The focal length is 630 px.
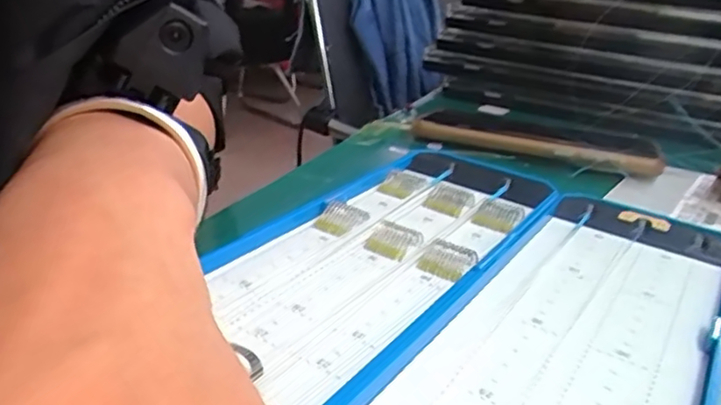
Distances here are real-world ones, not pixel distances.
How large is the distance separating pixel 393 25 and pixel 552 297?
28.33 inches

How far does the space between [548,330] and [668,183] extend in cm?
22.4

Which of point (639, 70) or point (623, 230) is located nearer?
point (623, 230)

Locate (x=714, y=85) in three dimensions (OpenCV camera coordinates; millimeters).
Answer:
(291, -96, 516)

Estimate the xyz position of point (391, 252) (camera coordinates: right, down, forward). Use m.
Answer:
(0.013, 0.021, 0.270)

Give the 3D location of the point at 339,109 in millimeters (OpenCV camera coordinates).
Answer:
(-28, -126, 845)

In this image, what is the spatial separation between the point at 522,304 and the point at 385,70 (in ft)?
2.327

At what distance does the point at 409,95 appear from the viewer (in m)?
0.952

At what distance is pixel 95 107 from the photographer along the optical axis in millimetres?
230

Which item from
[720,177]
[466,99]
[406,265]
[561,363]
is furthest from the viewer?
[466,99]

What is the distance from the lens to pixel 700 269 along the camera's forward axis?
29.0 cm

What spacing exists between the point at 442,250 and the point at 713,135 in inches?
14.59

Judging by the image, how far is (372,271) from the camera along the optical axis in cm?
25.9

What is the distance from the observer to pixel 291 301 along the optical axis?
23.2 cm

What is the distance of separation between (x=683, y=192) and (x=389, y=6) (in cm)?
60.9

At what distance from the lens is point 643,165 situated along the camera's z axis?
389 millimetres

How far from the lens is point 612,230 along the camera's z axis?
312 mm

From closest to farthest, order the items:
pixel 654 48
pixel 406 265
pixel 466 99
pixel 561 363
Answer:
pixel 561 363, pixel 406 265, pixel 654 48, pixel 466 99

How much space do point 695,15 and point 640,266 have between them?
299mm

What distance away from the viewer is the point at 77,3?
0.201m

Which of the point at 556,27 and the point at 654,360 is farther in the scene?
the point at 556,27

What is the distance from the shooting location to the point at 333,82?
33.87 inches

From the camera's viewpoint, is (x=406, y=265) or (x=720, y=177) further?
(x=720, y=177)
